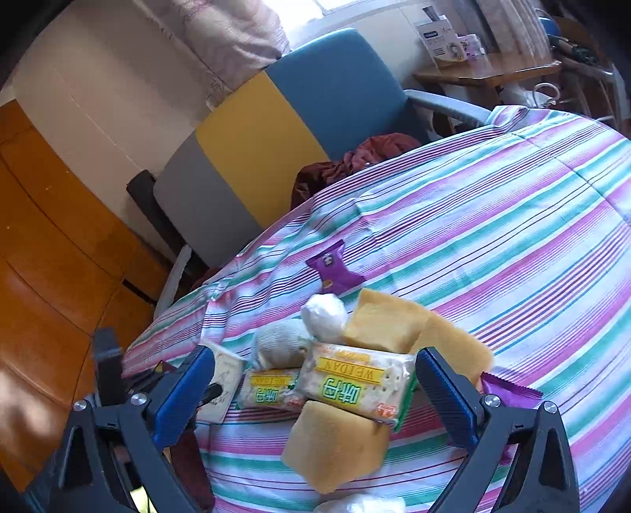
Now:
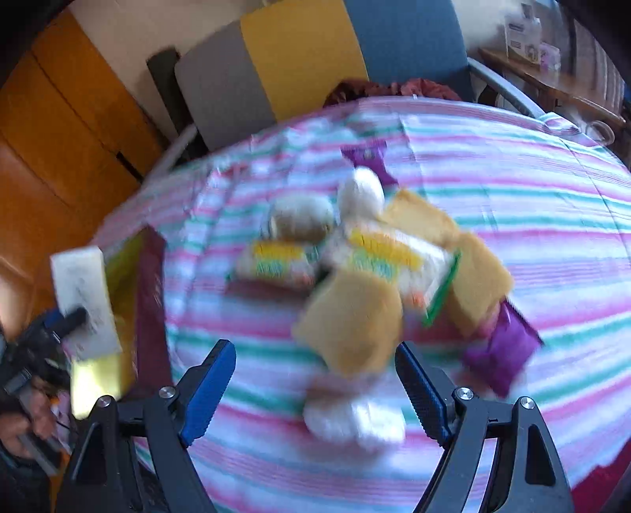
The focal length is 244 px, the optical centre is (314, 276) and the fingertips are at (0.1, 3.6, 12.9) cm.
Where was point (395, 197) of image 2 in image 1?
[359, 301]
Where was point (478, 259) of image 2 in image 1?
[448, 340]
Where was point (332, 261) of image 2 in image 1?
[306, 390]
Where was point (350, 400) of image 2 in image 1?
[348, 501]
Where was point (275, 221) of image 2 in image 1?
[260, 354]
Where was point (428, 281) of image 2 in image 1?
[392, 390]
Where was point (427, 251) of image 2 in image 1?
[388, 360]
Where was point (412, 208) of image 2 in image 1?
[375, 309]
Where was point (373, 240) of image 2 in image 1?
[337, 363]
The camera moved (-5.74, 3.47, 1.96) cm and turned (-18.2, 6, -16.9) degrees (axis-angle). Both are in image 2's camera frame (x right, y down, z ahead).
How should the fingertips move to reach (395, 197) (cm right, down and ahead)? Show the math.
Match in image 1: (359, 301)
Lens distortion: too large to triangulate
Estimated depth ≈ 21.4 cm
Right of the camera ≈ 7.8 cm
Down from the camera ≈ -7.6 cm
Offset = (right, down, depth) − fingertips = (7.8, -7.6, 21.4) − (0.1, 3.6, 12.9) = (7.7, -11.2, 8.5) cm
Would closing now pinch that exact spot? no
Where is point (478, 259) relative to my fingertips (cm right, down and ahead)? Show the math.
Match in image 1: (448, 340)
Lens distortion: too large to triangulate
Estimated depth ≈ 15.7 cm
Right of the camera ≈ 12.8 cm
Down from the camera ≈ -1.3 cm
Offset = (right, down, depth) − fingertips = (12.8, -1.3, 15.7) − (0.1, 3.6, 12.9) = (12.7, -4.9, 2.8) cm
Would closing now pinch that exact spot? no
